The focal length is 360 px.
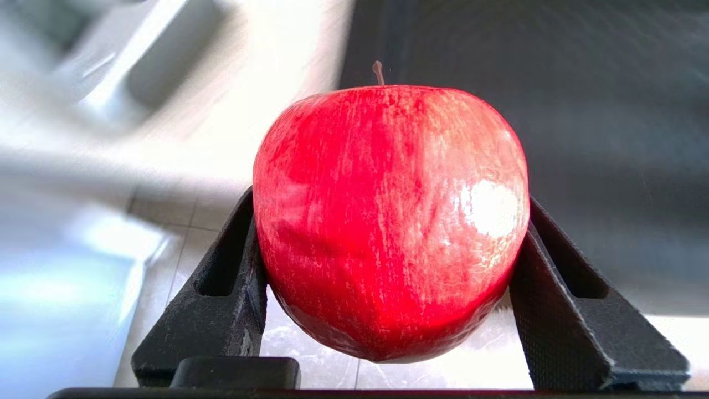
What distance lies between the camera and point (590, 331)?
6.8cm

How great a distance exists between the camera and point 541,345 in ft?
0.27

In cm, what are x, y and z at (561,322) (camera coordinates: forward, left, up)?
(7.5, -4.4, -2.6)

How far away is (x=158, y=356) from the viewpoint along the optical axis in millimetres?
62

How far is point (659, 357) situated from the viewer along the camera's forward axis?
2.49 inches

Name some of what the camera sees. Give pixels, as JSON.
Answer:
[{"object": "red apple", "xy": [388, 221]}]

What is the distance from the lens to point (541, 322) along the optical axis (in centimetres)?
8.3

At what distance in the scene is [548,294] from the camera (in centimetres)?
8.0

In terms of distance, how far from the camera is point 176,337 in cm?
6.6

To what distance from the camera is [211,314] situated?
70mm

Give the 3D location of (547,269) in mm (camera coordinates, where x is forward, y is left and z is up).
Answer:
(80, -43, -15)
